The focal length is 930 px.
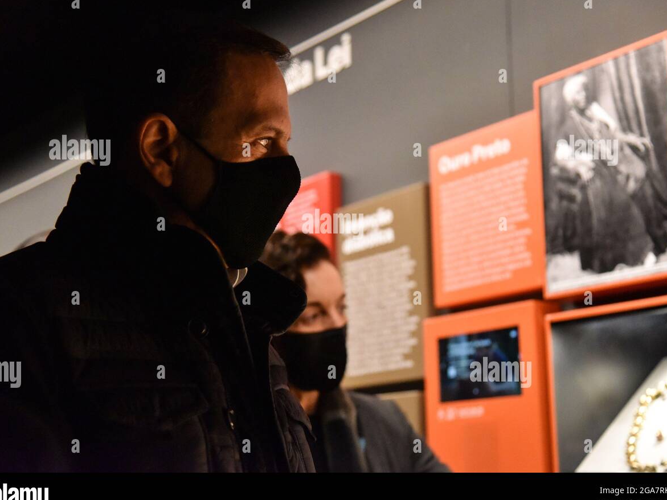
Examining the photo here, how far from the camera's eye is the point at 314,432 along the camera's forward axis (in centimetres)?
295

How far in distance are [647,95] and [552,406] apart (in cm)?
89

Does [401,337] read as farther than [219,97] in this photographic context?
Yes

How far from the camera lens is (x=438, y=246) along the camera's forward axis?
122 inches

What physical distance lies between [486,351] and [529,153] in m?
0.62

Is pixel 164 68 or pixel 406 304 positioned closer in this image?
pixel 164 68

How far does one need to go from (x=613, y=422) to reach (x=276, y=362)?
142cm

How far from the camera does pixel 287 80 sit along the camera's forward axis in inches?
59.5

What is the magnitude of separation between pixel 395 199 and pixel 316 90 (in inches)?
18.9

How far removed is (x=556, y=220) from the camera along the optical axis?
2.65m

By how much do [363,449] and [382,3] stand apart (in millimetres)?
1535

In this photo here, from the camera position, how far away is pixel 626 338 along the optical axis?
245 cm

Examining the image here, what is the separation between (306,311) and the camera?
2.95 metres

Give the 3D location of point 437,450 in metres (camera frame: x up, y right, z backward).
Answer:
(-0.65, 0.33, -2.99)

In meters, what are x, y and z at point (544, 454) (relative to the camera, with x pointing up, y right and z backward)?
(-0.58, 0.60, -2.63)

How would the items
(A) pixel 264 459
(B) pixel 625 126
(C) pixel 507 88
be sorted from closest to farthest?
1. (A) pixel 264 459
2. (B) pixel 625 126
3. (C) pixel 507 88

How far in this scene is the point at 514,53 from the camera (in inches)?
115

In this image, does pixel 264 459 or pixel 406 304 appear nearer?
pixel 264 459

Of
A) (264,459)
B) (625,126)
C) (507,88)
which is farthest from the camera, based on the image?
(507,88)

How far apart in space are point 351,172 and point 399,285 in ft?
1.59

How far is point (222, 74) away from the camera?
1281mm

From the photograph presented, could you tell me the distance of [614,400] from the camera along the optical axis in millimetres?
2455

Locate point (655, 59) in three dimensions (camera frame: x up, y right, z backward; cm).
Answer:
(50, 85, -244)
